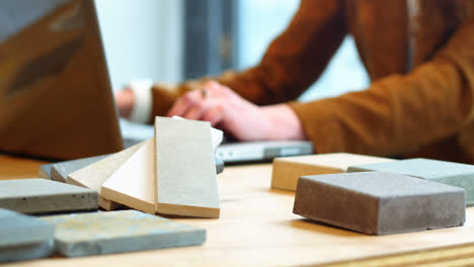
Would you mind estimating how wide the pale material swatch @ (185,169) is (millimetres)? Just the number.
45
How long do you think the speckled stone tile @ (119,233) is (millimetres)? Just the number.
105
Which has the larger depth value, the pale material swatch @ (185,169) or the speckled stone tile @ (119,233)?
pale material swatch
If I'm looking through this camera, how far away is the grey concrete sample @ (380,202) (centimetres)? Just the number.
61.8
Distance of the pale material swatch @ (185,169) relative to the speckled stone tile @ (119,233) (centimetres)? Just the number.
12.0
